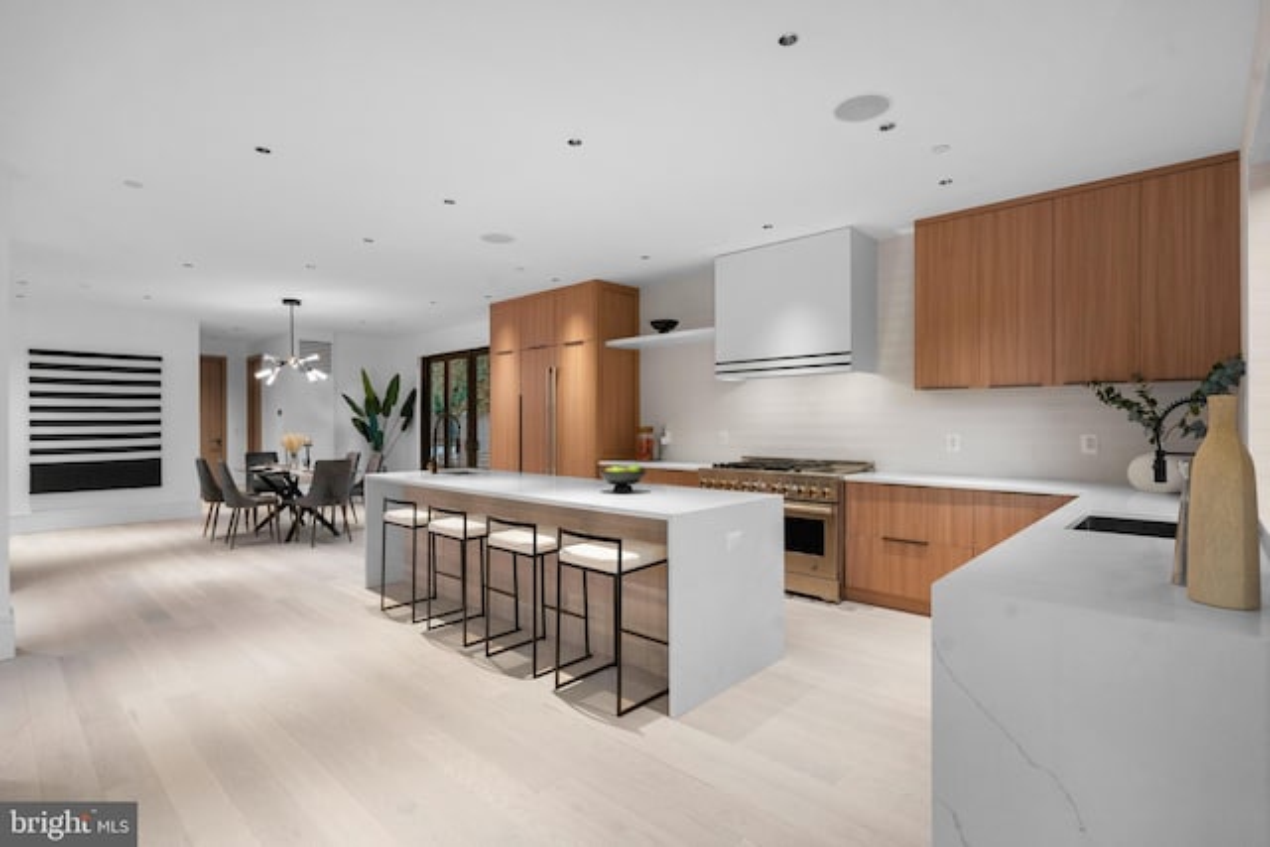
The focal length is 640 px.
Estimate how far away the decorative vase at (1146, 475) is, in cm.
339.3
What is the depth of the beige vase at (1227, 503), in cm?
114.6
